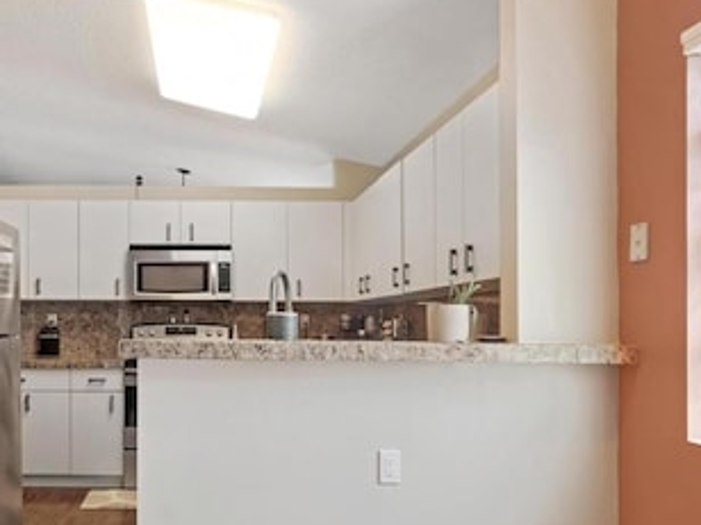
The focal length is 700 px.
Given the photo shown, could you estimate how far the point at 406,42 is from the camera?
10.4 ft

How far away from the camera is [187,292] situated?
505cm

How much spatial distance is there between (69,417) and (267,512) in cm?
289

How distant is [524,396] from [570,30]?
1.21 metres

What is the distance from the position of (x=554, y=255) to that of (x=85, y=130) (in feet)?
10.7

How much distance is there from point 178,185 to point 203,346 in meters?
3.86

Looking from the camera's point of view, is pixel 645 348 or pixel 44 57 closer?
pixel 645 348

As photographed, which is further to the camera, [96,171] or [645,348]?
[96,171]

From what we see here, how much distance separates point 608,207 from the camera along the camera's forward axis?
2.55 metres

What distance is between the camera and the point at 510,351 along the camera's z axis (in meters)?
2.29

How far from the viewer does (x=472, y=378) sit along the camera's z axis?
2.39 metres

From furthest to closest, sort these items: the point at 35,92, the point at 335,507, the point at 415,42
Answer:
1. the point at 35,92
2. the point at 415,42
3. the point at 335,507

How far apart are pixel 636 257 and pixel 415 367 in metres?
0.75

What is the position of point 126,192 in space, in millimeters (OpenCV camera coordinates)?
(-1732, -552, 5232)

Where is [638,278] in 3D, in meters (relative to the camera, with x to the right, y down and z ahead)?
(0.87, 0.07, 2.42)

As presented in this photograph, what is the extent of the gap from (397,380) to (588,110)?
1.09 metres

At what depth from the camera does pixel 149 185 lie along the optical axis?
5812 mm

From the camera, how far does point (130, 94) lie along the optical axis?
12.9 feet

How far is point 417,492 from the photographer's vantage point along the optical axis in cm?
232

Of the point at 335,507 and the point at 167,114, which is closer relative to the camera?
the point at 335,507

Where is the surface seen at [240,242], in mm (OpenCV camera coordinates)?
(-847, -153, 5256)

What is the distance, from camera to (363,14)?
2921 mm

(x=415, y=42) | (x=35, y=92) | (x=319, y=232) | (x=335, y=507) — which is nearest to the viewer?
(x=335, y=507)
